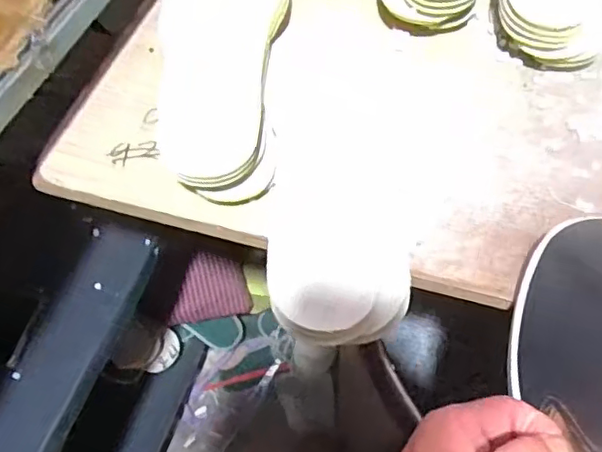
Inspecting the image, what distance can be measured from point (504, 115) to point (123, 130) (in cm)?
28.6

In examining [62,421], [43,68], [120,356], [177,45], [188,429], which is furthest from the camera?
[188,429]

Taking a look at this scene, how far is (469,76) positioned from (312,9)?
0.452 feet

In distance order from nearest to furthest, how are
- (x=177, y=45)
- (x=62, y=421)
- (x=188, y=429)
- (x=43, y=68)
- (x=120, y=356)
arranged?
(x=43, y=68) < (x=177, y=45) < (x=62, y=421) < (x=120, y=356) < (x=188, y=429)

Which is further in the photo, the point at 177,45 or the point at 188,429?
the point at 188,429

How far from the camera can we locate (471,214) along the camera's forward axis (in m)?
0.395

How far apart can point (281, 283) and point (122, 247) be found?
12.64 inches

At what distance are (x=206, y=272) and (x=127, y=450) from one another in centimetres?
25.7

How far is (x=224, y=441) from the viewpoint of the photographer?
3.030ft

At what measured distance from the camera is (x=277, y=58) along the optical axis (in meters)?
0.439

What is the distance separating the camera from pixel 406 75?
1.519 ft

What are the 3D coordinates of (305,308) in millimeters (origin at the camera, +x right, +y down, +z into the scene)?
(3, 45, 323)

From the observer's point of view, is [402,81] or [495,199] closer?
[495,199]

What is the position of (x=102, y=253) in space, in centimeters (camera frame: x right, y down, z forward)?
(-20.0, 2.7, 60.5)

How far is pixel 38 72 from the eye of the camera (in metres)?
0.369

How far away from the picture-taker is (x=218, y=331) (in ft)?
2.994

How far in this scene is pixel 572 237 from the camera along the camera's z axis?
0.348m

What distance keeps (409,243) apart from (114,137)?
22.5 centimetres

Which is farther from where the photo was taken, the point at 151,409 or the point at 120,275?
the point at 151,409

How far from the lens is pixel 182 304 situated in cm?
86.5

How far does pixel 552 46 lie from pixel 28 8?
0.362 metres

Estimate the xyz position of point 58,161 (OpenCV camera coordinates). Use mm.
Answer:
(-170, -46, 418)

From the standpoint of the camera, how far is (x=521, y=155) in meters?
0.416
